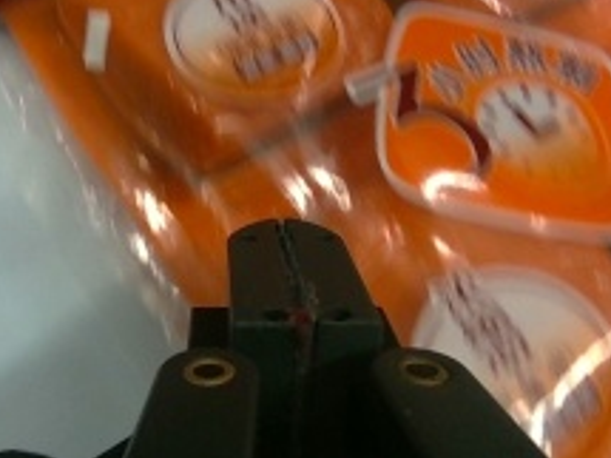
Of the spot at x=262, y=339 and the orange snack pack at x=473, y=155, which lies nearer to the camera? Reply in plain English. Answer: Going with the spot at x=262, y=339.
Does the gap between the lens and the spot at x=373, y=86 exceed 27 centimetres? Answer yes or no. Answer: No
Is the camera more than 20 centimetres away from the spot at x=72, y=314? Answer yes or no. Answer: No
